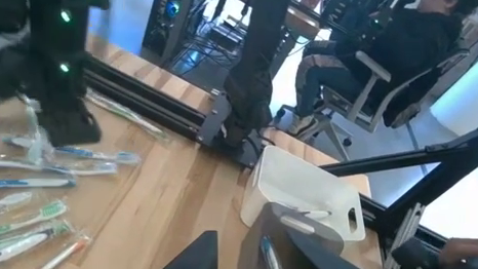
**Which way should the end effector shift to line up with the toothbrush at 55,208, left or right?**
Left.

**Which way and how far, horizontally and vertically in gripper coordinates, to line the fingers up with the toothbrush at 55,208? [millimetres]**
231mm left; 123mm down.

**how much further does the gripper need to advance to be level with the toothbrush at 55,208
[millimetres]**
292mm.

